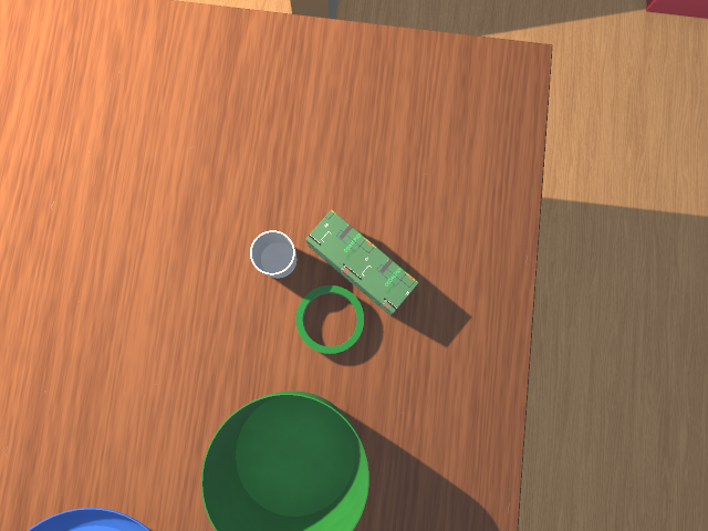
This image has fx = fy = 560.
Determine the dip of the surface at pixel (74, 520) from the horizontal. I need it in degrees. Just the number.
27
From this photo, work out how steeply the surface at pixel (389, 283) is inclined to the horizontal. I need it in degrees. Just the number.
0
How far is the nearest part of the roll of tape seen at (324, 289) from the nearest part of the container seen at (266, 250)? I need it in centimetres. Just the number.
4
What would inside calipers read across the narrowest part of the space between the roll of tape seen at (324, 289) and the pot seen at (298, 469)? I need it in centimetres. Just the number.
6
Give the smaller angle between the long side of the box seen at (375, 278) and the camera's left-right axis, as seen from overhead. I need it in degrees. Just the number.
40
